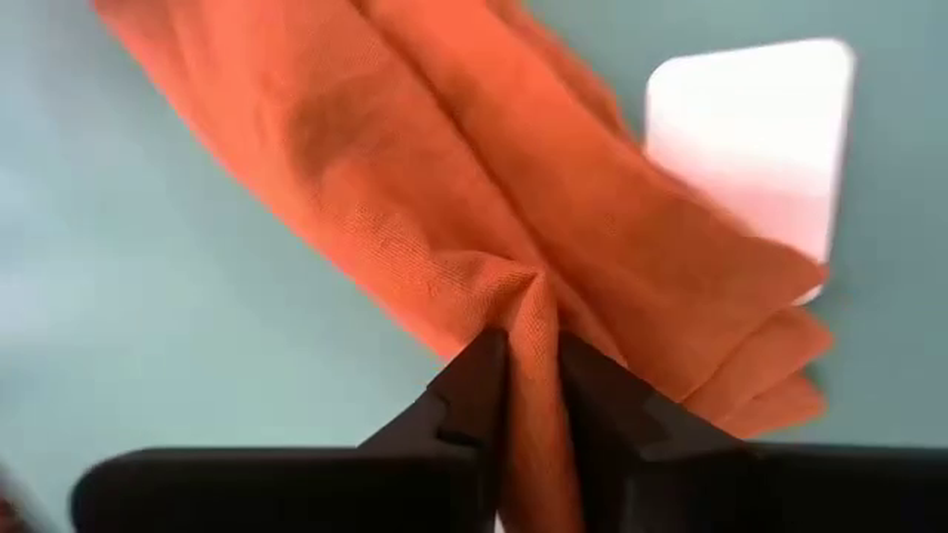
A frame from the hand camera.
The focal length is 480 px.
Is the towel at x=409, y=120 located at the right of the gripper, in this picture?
no
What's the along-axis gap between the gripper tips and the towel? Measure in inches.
1.0
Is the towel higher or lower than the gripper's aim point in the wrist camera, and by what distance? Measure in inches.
up by 1.9
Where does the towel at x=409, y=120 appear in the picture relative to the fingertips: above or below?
above
